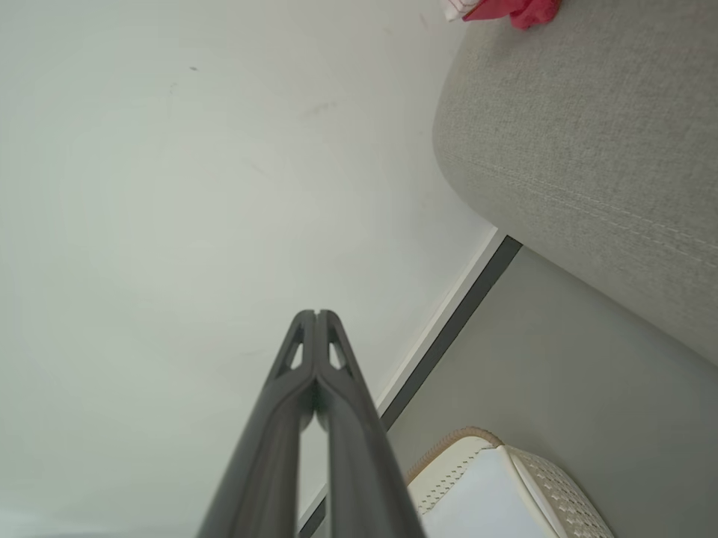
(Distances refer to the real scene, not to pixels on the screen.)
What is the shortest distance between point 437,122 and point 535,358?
0.393m

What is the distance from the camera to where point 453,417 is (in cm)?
68.6

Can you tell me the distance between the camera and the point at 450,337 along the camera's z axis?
74.9 centimetres

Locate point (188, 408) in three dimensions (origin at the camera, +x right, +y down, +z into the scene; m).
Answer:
(-0.341, 0.278, 0.681)

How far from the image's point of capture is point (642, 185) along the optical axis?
0.193 m

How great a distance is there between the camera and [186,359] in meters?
0.633

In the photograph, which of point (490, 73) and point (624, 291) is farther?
point (490, 73)

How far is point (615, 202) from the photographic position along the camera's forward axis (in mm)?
209

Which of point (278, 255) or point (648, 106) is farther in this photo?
point (278, 255)

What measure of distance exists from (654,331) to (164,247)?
2.208ft

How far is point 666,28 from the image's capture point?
0.605 feet

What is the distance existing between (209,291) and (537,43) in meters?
0.526

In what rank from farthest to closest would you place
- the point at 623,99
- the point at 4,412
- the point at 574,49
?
the point at 4,412 > the point at 574,49 > the point at 623,99

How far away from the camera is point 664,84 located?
18.3 centimetres

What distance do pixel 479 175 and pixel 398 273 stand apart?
335 millimetres

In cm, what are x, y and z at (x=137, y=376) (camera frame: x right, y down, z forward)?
(-41.0, 19.8, 62.4)

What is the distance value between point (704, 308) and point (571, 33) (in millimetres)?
175

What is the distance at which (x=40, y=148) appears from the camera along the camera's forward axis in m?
0.447

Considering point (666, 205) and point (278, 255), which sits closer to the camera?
point (666, 205)

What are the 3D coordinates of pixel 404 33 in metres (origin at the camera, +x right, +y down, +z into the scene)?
(0.057, -0.307, 0.503)

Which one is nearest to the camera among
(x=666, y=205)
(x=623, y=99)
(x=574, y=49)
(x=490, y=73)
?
(x=666, y=205)

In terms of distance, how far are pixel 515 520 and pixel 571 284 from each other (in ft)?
1.122

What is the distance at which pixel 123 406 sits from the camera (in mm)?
644
